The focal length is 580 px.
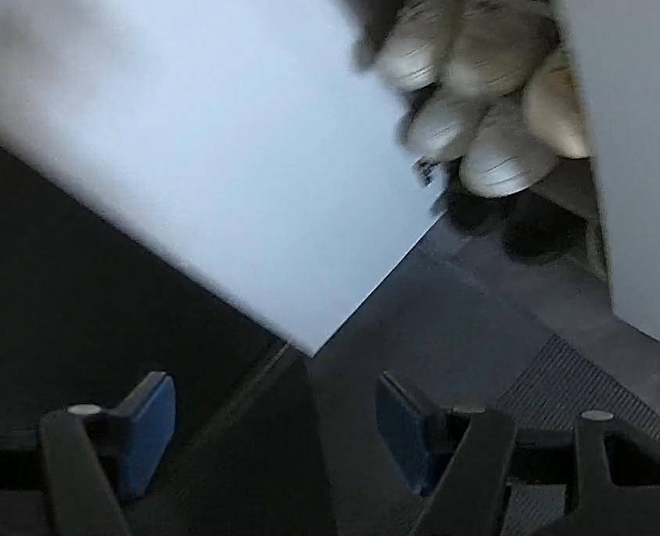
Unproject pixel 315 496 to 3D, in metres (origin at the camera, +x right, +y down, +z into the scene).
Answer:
(-0.024, 0.466, 1.134)

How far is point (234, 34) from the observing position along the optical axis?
56.8 centimetres

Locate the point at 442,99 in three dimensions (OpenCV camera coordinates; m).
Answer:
(0.150, -0.221, 0.740)

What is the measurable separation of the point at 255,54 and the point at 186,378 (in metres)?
0.69

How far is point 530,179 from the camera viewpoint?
735mm

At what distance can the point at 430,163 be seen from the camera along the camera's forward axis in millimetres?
808

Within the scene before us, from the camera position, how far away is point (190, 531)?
1228 millimetres

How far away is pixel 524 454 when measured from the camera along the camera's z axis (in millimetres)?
94

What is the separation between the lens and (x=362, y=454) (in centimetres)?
113.5

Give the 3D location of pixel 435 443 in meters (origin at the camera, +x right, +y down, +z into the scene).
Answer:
(0.020, 0.033, 0.106)

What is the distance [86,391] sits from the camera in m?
0.97

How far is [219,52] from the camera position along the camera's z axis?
57.0 centimetres

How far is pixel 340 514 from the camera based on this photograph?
3.559 ft
